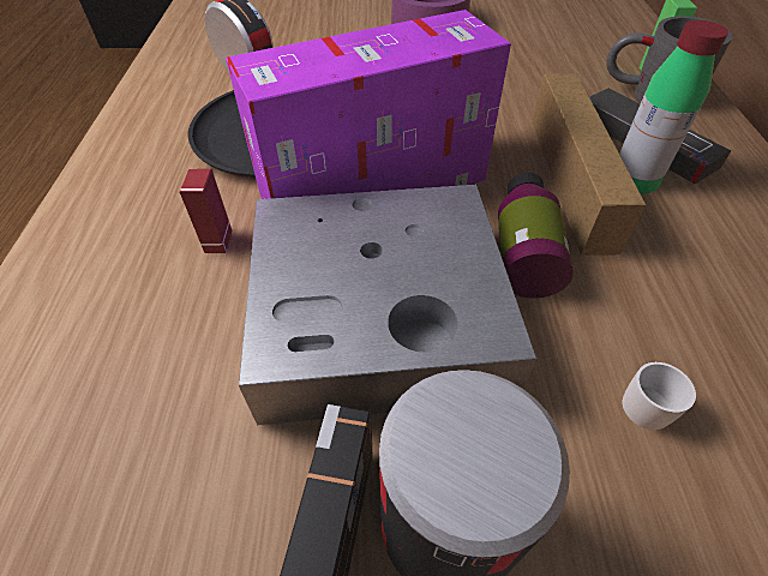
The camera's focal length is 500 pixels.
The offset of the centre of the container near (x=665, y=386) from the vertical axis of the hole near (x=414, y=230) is 18.6 centimetres.
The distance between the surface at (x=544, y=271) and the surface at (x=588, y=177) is 9.5 centimetres.
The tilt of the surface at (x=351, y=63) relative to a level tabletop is 0 deg.
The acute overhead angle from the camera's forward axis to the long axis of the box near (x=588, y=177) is 0 deg.
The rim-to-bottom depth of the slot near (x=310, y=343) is 0.9 centimetres.
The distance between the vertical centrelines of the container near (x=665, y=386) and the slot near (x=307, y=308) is 22.2 centimetres.
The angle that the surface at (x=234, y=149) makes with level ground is 0 deg.
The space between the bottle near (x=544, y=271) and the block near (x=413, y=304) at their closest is 0.8 centimetres.
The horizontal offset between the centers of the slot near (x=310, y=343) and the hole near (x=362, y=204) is 12.6 centimetres.
